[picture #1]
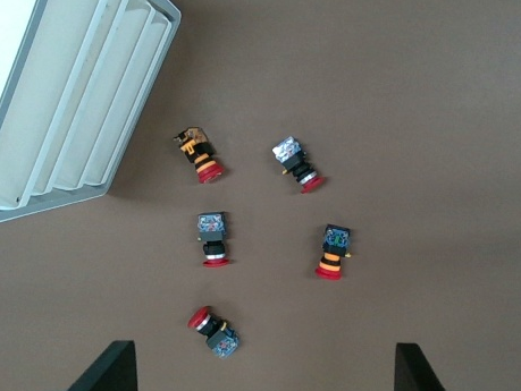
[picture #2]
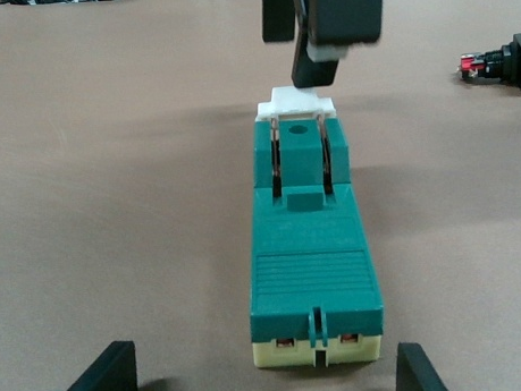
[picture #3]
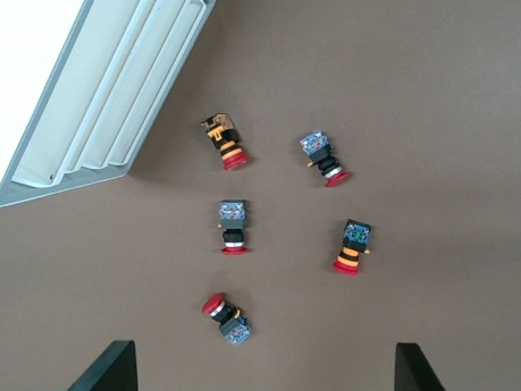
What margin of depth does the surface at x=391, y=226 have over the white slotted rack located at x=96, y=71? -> 21.4 centimetres
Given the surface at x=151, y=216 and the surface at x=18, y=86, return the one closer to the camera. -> the surface at x=18, y=86
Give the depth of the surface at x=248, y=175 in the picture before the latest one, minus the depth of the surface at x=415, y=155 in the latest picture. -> -36.4 centimetres
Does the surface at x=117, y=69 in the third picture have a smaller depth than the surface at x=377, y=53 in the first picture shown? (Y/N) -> Y
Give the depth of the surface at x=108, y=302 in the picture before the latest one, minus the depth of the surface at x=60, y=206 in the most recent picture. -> -50.5 centimetres
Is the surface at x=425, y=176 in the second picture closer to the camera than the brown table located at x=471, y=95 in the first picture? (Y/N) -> Y
